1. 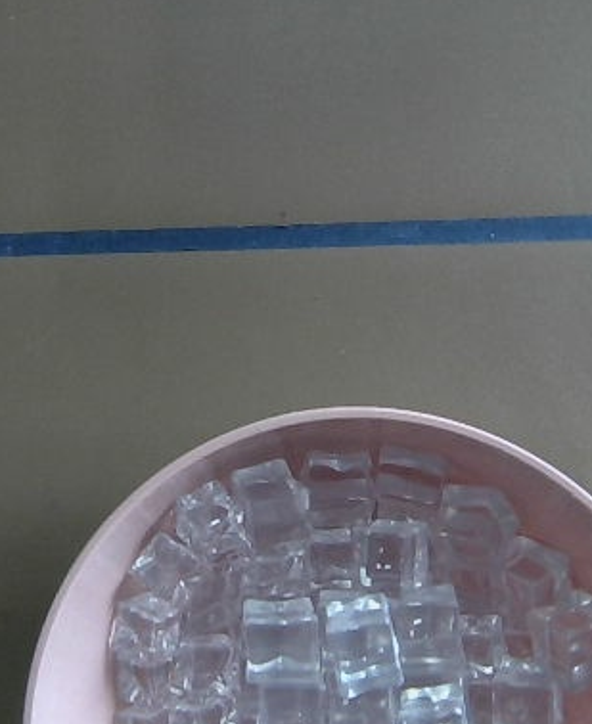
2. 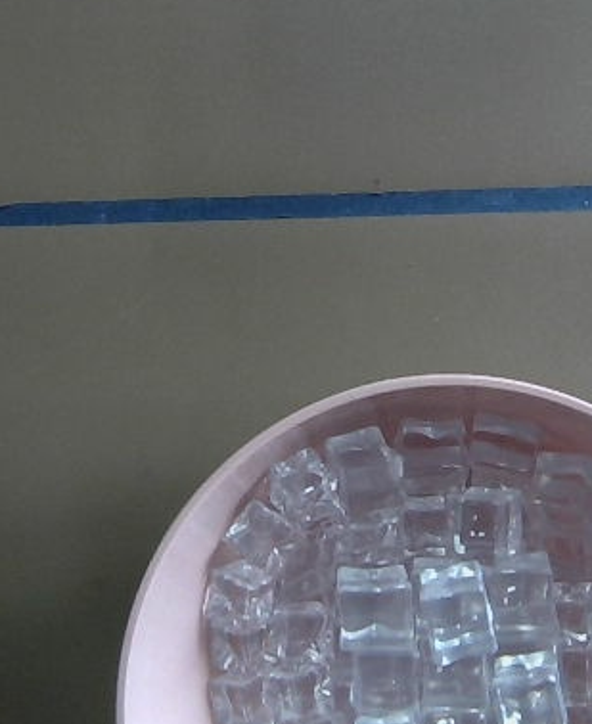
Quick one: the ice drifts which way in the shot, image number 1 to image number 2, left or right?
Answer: right
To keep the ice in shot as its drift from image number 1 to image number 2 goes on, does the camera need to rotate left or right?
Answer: right
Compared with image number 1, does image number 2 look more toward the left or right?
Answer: left
